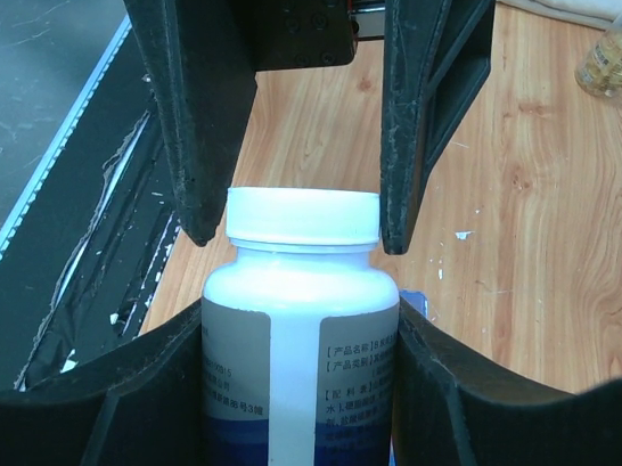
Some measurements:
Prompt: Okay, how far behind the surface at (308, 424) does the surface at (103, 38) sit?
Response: Roughly 33.3 centimetres

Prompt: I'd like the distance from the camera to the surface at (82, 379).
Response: Roughly 7.7 centimetres

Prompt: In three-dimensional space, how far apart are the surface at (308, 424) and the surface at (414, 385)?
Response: Roughly 2.4 centimetres

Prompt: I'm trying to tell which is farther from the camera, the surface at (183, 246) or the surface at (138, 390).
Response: The surface at (183, 246)

